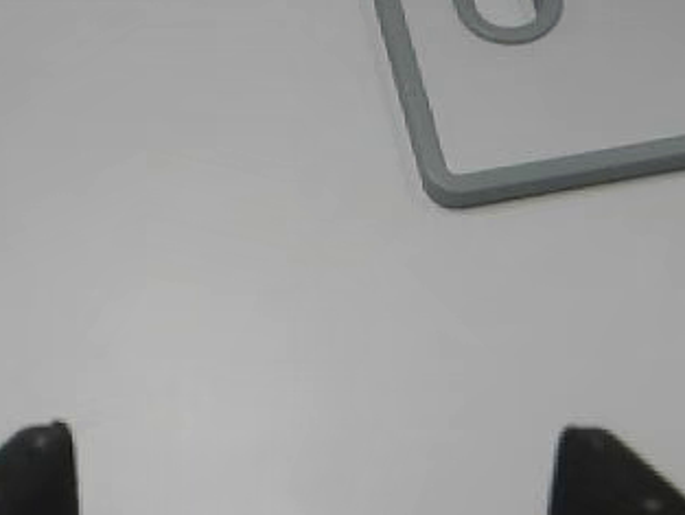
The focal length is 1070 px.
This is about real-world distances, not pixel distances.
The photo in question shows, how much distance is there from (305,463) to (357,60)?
152 millimetres

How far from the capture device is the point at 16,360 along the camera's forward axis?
350 mm

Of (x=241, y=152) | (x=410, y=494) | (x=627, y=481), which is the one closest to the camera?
(x=627, y=481)

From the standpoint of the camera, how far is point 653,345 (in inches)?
14.08

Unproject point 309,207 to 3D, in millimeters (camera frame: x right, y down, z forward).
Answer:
(-12, -18, 375)

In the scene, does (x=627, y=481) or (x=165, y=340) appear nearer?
(x=627, y=481)

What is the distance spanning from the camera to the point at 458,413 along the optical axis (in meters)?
0.347

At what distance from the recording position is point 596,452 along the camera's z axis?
111 millimetres

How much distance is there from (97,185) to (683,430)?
0.212 meters

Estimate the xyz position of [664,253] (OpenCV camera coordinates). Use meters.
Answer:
(0.109, -0.002, 0.371)

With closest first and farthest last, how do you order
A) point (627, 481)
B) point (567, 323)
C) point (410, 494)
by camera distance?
point (627, 481) < point (410, 494) < point (567, 323)

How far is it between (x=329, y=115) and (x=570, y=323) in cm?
11.3

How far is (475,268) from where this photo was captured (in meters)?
0.367

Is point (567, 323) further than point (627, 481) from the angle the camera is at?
Yes

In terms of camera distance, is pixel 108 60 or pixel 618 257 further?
pixel 108 60

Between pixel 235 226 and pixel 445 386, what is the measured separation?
9.0cm

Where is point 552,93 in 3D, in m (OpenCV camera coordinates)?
(0.075, -0.059, 0.388)

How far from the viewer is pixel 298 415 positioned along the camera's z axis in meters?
0.345

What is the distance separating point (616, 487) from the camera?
0.102m

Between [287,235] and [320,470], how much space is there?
0.082m

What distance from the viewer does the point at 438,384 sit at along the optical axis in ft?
1.150

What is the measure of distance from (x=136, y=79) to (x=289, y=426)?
0.469ft

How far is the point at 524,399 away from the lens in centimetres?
34.9
